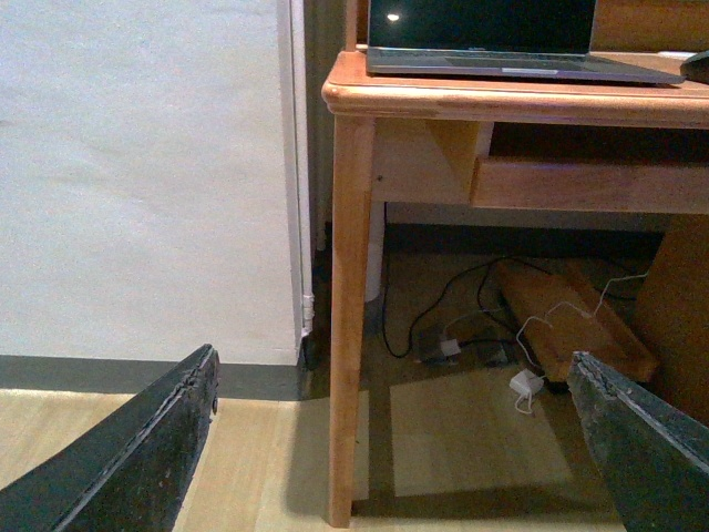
| Distance (the low wooden board near (565,327), the white adapter near (521,384)) | 0.211 m |
| depth margin pixel (497,354) over pixel (480,428) | 0.198 m |
| pixel (384,365) ↔ pixel (563,306) distance | 0.534 m |
| pixel (475,130) to pixel (51,436) straight line | 1.027 m |
| sensor-to-low wooden board near (565,327) distance | 1.145 m |
| depth at pixel (51,436) | 0.923 m |
